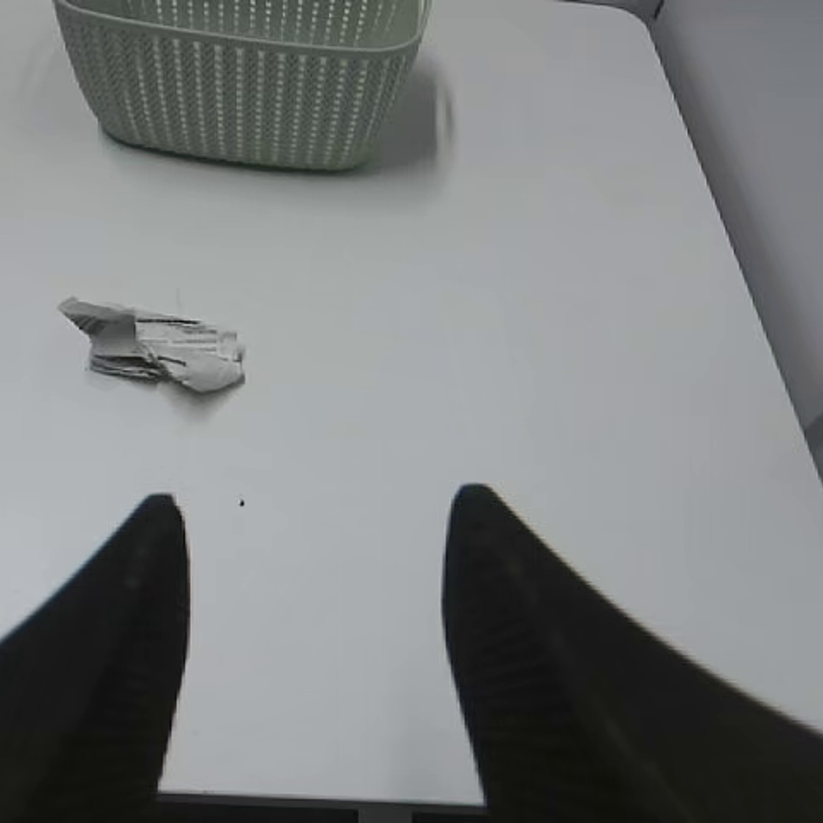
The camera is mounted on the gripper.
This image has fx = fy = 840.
How much space is there between your fingertips and the basket at (242, 78)? Tell me briefly. -> 0.374 m in a straight line.
Determine if the end effector, advanced 0.11 m along its pointing direction, would still be short of the waste paper at (155, 343). (yes/no) -> Yes
lateral delta fingertips to the waste paper at (155, 343)
Tell me briefly. -> 0.075 m to the left, approximately.
